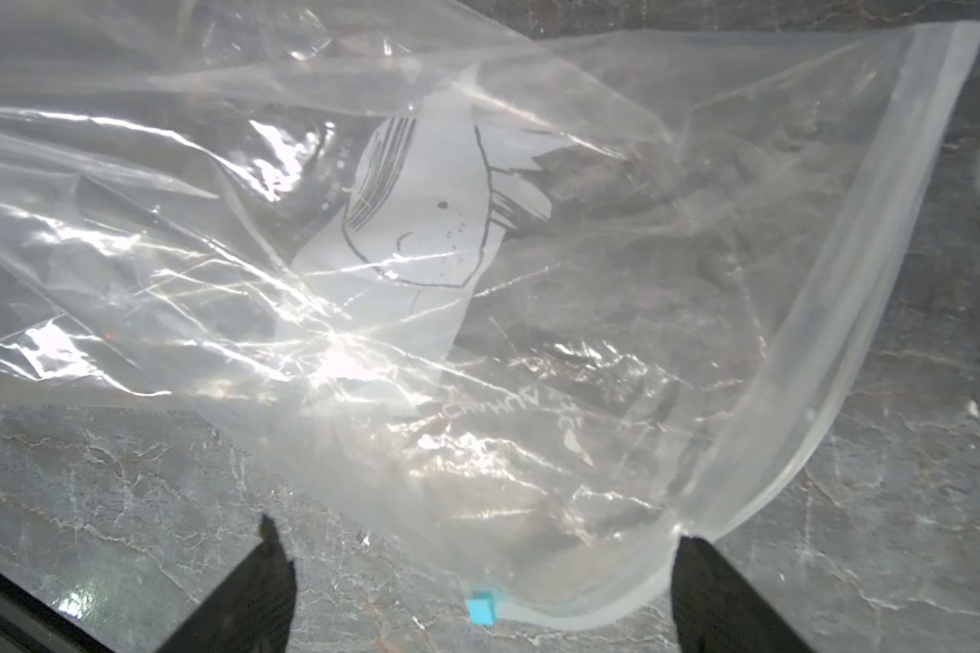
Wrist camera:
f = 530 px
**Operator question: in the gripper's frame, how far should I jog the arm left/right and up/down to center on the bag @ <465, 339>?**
left 0.9 cm and down 3.4 cm

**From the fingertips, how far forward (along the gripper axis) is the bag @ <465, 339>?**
11.6 cm

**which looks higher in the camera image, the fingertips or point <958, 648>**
the fingertips

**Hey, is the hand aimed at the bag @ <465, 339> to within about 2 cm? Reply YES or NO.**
NO

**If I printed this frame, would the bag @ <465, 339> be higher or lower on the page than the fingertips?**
higher

